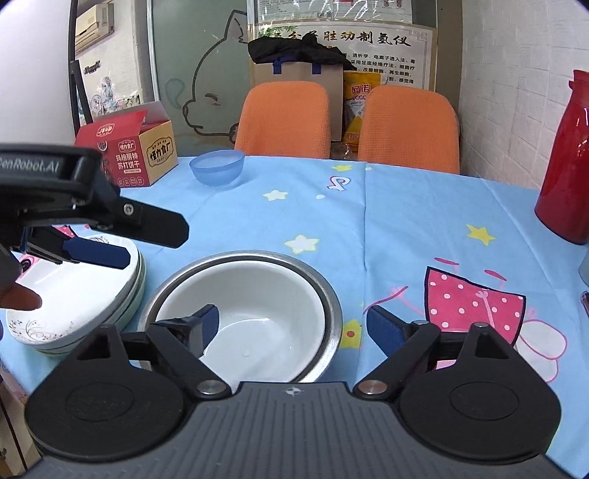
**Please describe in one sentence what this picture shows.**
A black gripper is positioned over a table with a patterned blue cover, on which stand a metal-rimmed bowl with a white interior, a stack of white dishes, a small blue bowl and a red box, with two orange chairs behind.

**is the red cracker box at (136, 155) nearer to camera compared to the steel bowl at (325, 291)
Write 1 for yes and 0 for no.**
0

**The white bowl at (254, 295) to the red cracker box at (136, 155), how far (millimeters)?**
approx. 409 mm

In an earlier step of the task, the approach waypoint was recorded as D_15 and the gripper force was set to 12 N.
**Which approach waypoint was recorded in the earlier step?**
The recorded approach waypoint was D_15.

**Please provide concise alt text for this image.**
Black gripper before a metal-rimmed bowl on a blue patterned table.

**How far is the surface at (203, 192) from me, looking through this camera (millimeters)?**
approx. 442 mm

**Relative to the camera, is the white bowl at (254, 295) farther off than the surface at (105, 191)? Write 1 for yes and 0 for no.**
1

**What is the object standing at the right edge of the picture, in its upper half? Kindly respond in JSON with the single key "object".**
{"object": "tall red jug-like container"}

